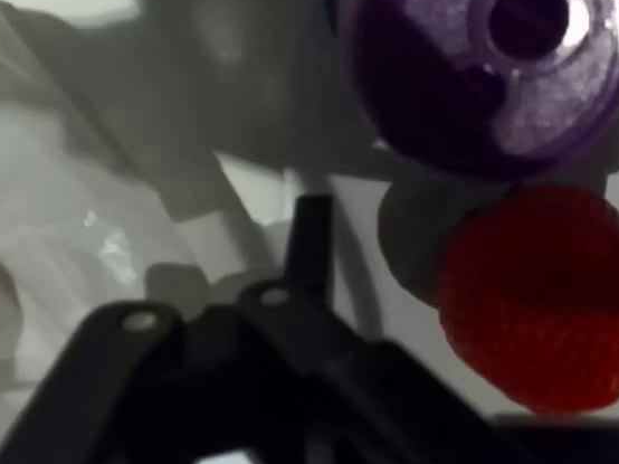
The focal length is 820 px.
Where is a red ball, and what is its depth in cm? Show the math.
Pixel: (548, 308)
Endpoints: (512, 399), (577, 188)
Span in the image = sqrt((577 - 512)^2 + (399 - 188)^2) = 221 px
Physical span ≈ 4.4 cm
Distance = focal length * physical span / span in the image = 820 * 4.4 / 221 = 16.3 cm
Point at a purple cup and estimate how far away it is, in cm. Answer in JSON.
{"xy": [503, 29], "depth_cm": 11.6}
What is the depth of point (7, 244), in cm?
14.6
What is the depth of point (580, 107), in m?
0.121
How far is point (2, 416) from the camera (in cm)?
17.0
